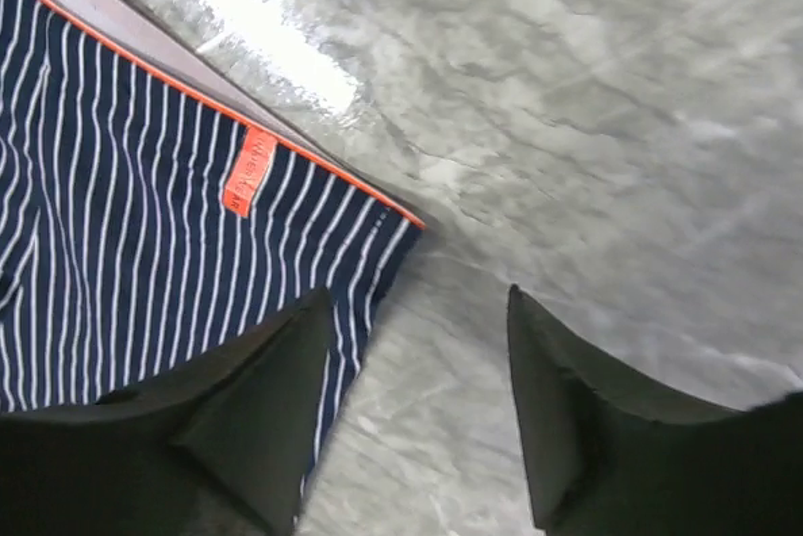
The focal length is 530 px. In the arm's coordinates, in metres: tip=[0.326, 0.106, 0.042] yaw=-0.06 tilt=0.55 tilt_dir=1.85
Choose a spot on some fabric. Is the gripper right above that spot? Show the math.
Fabric: pixel (125, 268)
Going straight down, the gripper lands at: (439, 256)
Gap right in the image: about -0.122 m
Gap up in the image: about -0.013 m
Image right, in the arm's axes = (cos(yaw), sin(yaw)) = (cos(-0.06), sin(-0.06)) = (0.998, -0.060)
Image up, in the arm's axes = (-sin(yaw), cos(yaw)) = (0.060, 0.998)
Move = gap right * image right + gap up * image up = -0.122 * (0.998, -0.060) + (-0.013) * (0.060, 0.998) = (-0.123, -0.006) m
Target = tip + move = (0.326, 0.106) + (-0.123, -0.006) = (0.203, 0.100) m
Length of the move = sqrt((-0.123)^2 + (-0.006)^2) = 0.123 m
Lined up (within 0.02 m)? 0.123 >= 0.02, so no
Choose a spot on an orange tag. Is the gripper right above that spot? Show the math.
Orange tag: pixel (257, 150)
Going straight down, the gripper lands at: (439, 256)
Gap right in the image: about -0.061 m
Gap up in the image: about 0.034 m
Image right, in the arm's axes = (cos(yaw), sin(yaw)) = (cos(-0.06), sin(-0.06)) = (0.998, -0.060)
Image up, in the arm's axes = (-sin(yaw), cos(yaw)) = (0.060, 0.998)
Move = gap right * image right + gap up * image up = -0.061 * (0.998, -0.060) + 0.034 * (0.060, 0.998) = (-0.059, 0.038) m
Target = tip + move = (0.326, 0.106) + (-0.059, 0.038) = (0.267, 0.144) m
Length of the move = sqrt((-0.059)^2 + 0.038^2) = 0.070 m
Lined up (within 0.02 m)? 0.070 >= 0.02, so no
